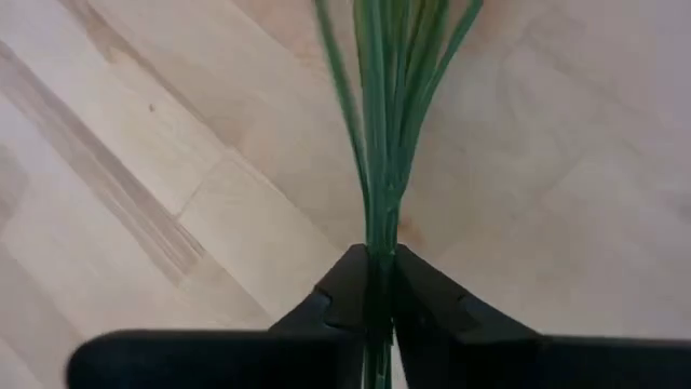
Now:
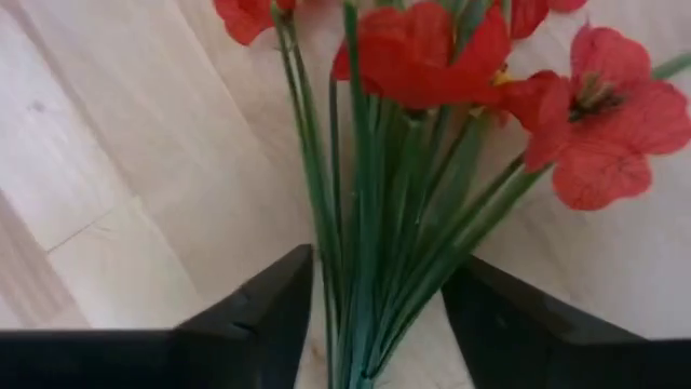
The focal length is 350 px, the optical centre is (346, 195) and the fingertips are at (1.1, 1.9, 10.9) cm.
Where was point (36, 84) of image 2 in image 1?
[148, 93]
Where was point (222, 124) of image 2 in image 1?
[279, 68]
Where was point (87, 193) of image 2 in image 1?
[197, 159]
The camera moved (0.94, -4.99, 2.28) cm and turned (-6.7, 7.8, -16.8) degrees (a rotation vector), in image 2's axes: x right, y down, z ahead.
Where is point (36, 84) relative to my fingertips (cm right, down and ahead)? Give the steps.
In image 1: (148, 93)
Lens distortion: small
With the camera's turn undone = (148, 93) rotated by (6.7, -7.8, 16.8) degrees = (118, -34)
Disparity in y = -34 − 84 = -118 px
Pixels from centre = -34 − 195 = -229 px
Depth = (focal length × move down − pixels from centre × move ahead) / disparity = (350 × (-4.99) − (-229) × 2.28) / (-118) = (-1746.5 − (-522.12)) / (-118) = -1224.38 / (-118) = 10.4 cm
Right of the camera ≈ -9.4 cm
Down from the camera ≈ -3.3 cm
Offset = (right, down, depth) − fingertips = (-9.4, -3.3, 10.4) − (1.1, 1.9, 10.9) = (-10.5, -5.2, -0.5) cm
Between the fingers? no
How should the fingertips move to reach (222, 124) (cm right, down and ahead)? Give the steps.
In image 1: (279, 68)
Lens distortion: small
With the camera's turn undone = (279, 68) rotated by (6.7, -7.8, 16.8) degrees = (273, -8)
Disparity in y = -8 − 124 = -132 px
Pixels from centre = -8 − 195 = -203 px
Depth = (focal length × move down − pixels from centre × move ahead) / disparity = (350 × (-4.99) − (-203) × 2.28) / (-132) = (-1746.5 − (-462.84)) / (-132) = -1283.66 / (-132) = 9.7 cm
Right of the camera = (x − centre x) × depth / focal length = (222 − 346) × 9.7 / 350 = -3.4 cm
Down from the camera = (y − centre y) × depth / focal length = (124 − 195) × 9.7 / 350 = -2.0 cm
Offset = (right, down, depth) − fingertips = (-3.4, -2.0, 9.7) − (1.1, 1.9, 10.9) = (-4.5, -3.9, -1.2) cm
Between the fingers? no
